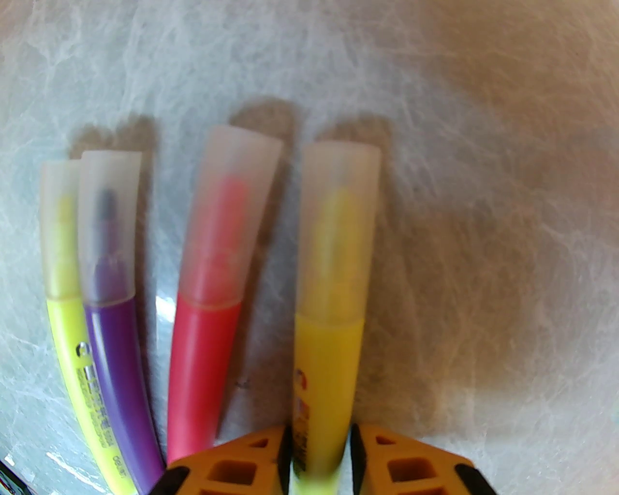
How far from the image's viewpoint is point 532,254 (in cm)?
7.3

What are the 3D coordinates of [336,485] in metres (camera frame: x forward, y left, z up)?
(0.081, -0.007, -0.066)

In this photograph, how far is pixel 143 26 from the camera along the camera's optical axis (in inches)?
2.19

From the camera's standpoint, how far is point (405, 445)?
72 mm

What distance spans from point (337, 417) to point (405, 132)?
0.217 ft

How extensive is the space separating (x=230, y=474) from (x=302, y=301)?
0.052m

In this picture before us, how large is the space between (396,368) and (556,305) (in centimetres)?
5.5

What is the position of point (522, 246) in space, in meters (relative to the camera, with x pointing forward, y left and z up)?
(0.072, -0.055, 0.005)

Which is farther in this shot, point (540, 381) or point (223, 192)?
point (540, 381)

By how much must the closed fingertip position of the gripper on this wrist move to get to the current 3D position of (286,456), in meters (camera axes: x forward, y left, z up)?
(-0.010, 0.009, -0.005)

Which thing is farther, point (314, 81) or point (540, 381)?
point (540, 381)

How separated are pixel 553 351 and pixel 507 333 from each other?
0.027 metres

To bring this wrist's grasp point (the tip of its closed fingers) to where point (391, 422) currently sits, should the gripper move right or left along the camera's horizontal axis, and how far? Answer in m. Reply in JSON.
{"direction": "right", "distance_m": 0.022}

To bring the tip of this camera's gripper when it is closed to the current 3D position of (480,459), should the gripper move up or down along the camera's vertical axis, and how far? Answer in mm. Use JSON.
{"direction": "down", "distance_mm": 27}

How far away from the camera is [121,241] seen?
6.7 cm

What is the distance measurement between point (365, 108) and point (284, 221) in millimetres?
31

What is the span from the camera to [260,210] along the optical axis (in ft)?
0.221

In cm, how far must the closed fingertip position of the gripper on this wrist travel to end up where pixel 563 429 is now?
11.5

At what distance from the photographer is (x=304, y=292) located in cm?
6.3

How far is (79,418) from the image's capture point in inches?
2.99

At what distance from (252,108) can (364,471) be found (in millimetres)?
92

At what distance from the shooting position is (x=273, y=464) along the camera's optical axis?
2.65 inches

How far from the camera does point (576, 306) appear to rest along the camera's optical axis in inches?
3.05

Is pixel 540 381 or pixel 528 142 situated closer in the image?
pixel 528 142

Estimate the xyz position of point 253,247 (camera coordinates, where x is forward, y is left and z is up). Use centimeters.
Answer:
(7.0, 1.3, 0.4)
